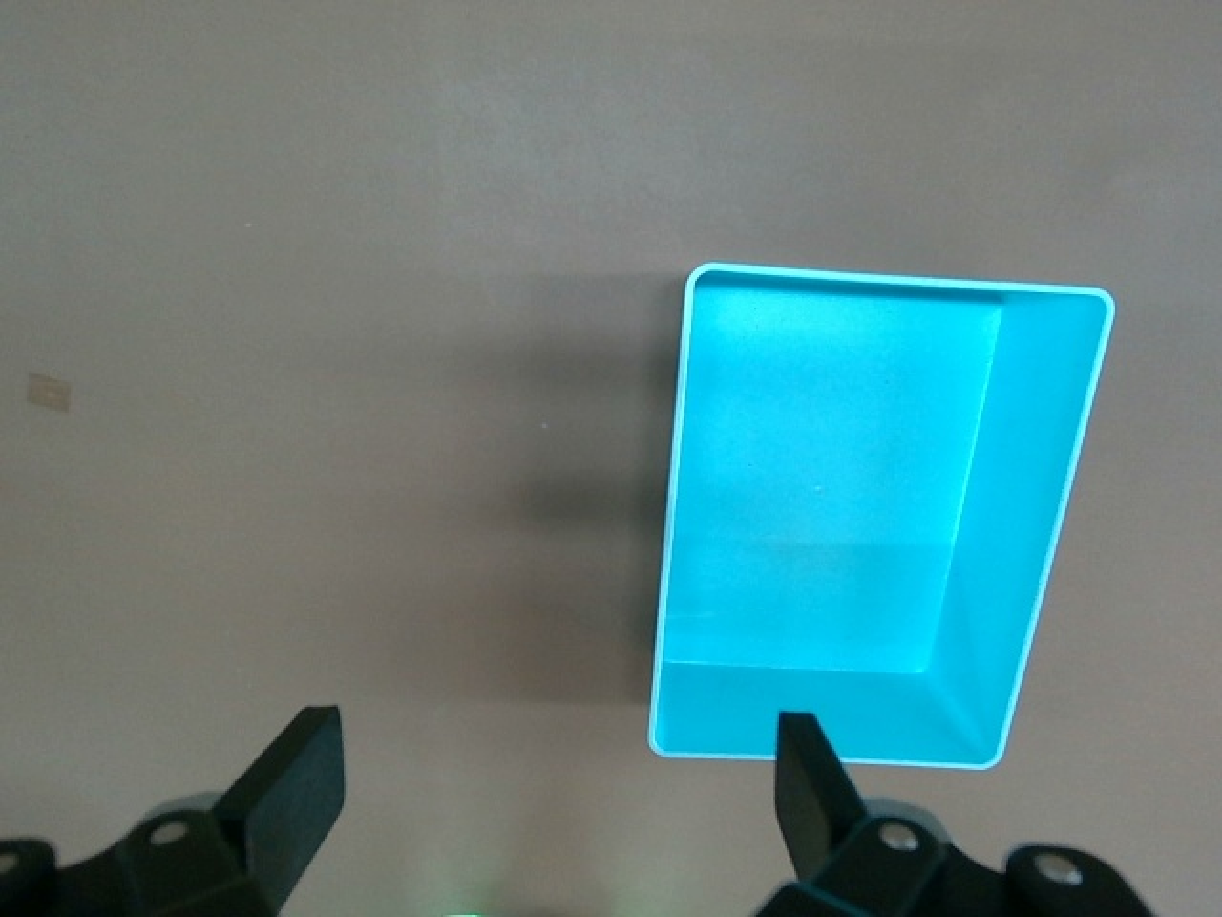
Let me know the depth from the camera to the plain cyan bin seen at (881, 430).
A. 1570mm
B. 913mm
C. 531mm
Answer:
C. 531mm
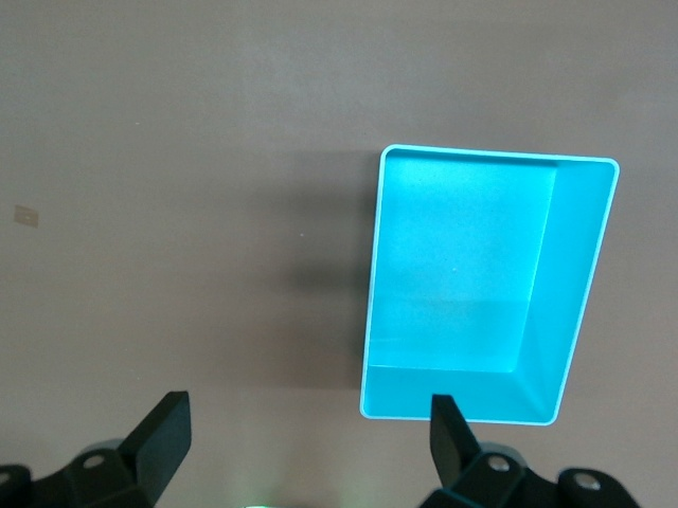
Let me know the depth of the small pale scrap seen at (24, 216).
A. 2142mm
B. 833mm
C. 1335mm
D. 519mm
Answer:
D. 519mm
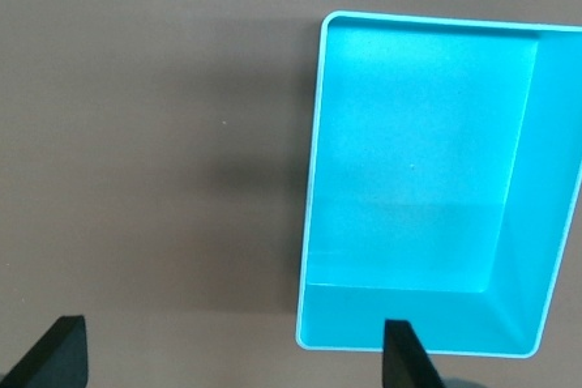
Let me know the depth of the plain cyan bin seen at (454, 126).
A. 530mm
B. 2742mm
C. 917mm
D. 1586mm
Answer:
A. 530mm
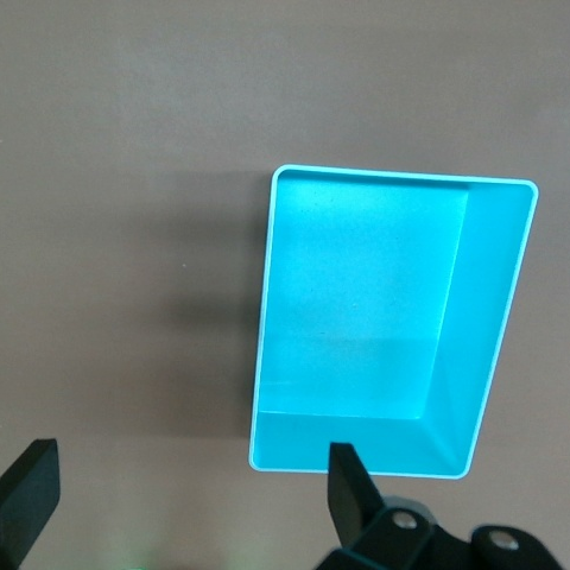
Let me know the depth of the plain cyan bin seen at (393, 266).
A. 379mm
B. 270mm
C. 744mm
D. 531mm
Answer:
D. 531mm
